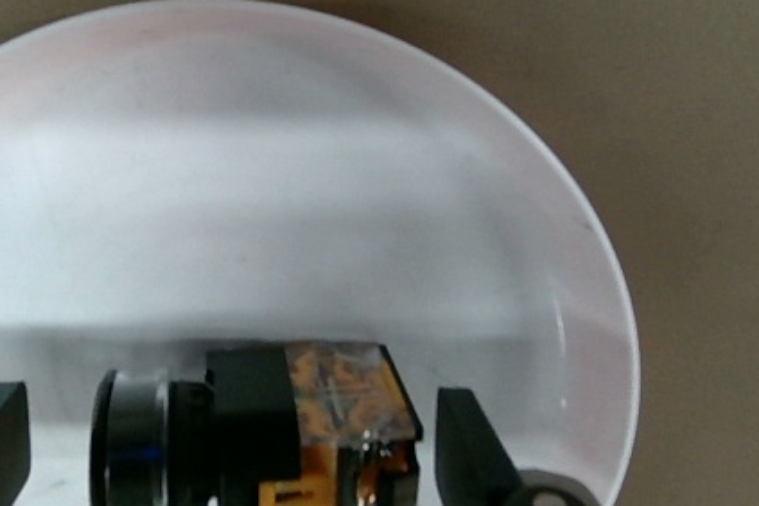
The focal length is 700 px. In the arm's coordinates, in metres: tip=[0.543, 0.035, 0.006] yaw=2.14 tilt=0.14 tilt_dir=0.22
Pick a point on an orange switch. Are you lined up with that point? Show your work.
Orange switch: at (286, 451)
Where the gripper would land: (238, 404)
Gap right in the image ~ 0.012 m
Gap up in the image ~ 0.006 m, ignoring height (the point only appears below the landing spot because of the viewpoint)
Image right, in the arm's axes = (cos(yaw), sin(yaw)) = (cos(2.14), sin(2.14)) = (-0.539, 0.842)
Image up, in the arm's axes = (-sin(yaw), cos(yaw)) = (-0.842, -0.539)
Move = gap right * image right + gap up * image up = 0.012 * (-0.539, 0.842) + 0.006 * (-0.842, -0.539) = (-0.012, 0.007) m
New position = tip + move = (0.543, 0.035) + (-0.012, 0.007) = (0.531, 0.042) m
Length of the move = sqrt((-0.012)**2 + 0.007**2) = 0.014 m
Lined up (within 0.02 m)? 0.014 < 0.02, so yes
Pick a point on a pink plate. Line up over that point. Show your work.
Pink plate: at (226, 169)
Where the gripper would land: (238, 404)
Gap right in the image ~ -0.001 m
Gap up in the image ~ 0.055 m
Image right, in the arm's axes = (cos(yaw), sin(yaw)) = (cos(2.14), sin(2.14)) = (-0.539, 0.842)
Image up, in the arm's axes = (-sin(yaw), cos(yaw)) = (-0.842, -0.539)
Move = gap right * image right + gap up * image up = -0.001 * (-0.539, 0.842) + 0.055 * (-0.842, -0.539) = (-0.046, -0.030) m
New position = tip + move = (0.543, 0.035) + (-0.046, -0.030) = (0.497, 0.005) m
Length of the move = sqrt((-0.046)**2 + (-0.030)**2) = 0.055 m
Lined up before the move (within 0.02 m)? 0.055 >= 0.02, so no
